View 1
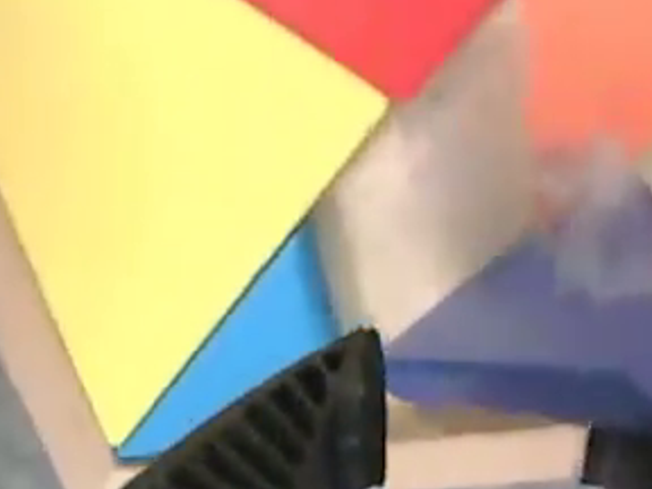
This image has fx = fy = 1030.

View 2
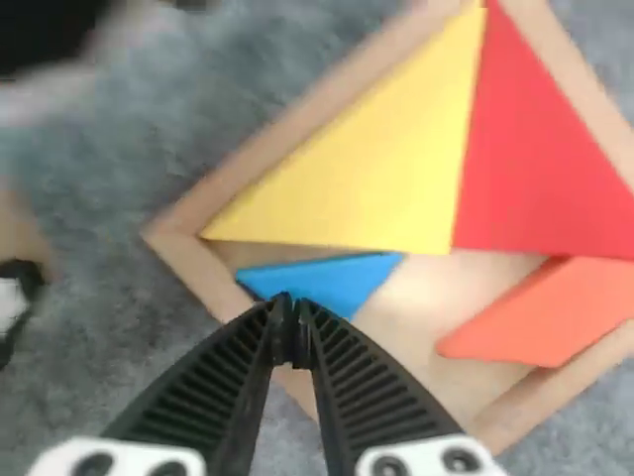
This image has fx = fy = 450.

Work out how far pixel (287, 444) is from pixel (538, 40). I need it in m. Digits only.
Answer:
0.145
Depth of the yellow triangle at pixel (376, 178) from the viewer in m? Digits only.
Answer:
0.130
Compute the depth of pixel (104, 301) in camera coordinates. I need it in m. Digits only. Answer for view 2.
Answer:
0.140
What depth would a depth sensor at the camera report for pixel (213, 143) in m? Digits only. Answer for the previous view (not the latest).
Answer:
0.135
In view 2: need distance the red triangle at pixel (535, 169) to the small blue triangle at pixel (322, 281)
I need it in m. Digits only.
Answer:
0.070
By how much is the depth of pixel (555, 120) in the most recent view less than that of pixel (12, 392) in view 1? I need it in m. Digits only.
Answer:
0.040
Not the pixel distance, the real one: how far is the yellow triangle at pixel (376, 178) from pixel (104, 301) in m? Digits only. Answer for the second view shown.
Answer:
0.092
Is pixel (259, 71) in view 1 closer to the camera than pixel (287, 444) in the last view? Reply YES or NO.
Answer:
YES
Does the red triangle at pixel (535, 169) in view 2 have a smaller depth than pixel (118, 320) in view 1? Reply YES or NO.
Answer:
YES
